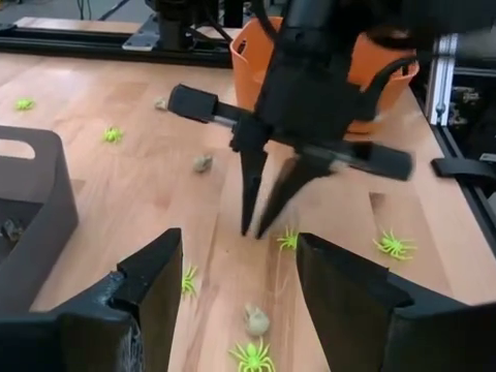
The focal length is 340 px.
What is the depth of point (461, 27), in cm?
17.1
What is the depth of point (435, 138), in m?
0.40
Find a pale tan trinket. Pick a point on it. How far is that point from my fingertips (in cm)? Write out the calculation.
Where the fingertips would meet: at (235, 248), depth: about 11.0 cm
Pale tan trinket: at (256, 320), depth: about 23.6 cm
Forward = object depth - fingertip depth = 23.6 - 11.0 = 12.6 cm
Right of the fingertips: about 2.7 cm
Down from the fingertips: about 7.4 cm
Total distance = sqrt(forward^2 + right^2 + down^2) = sqrt(12.6^2 + 2.7^2 + 7.4^2) = 14.9 cm
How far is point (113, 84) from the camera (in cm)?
50.1
